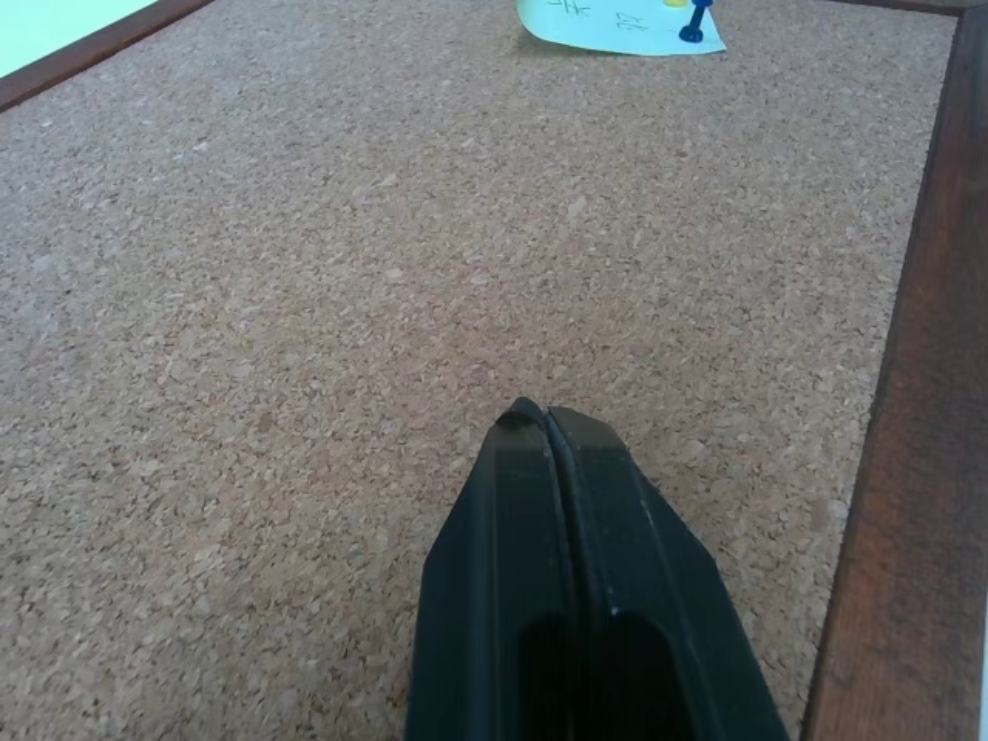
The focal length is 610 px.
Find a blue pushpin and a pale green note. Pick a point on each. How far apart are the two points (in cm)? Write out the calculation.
Blue pushpin: at (690, 34), depth ~ 19.6 cm
Pale green note: at (629, 27), depth ~ 20.5 cm
Gap across the image ~ 2.0 cm
Depth gap = 20.5 - 19.6 = 0.9 cm
Distance = sqrt(gap across the image**2 + depth gap**2) = sqrt(2.0**2 + 0.9**2) = 2.2 cm
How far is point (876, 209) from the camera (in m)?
0.142
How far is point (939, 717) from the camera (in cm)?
8.0
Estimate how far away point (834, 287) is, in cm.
12.7
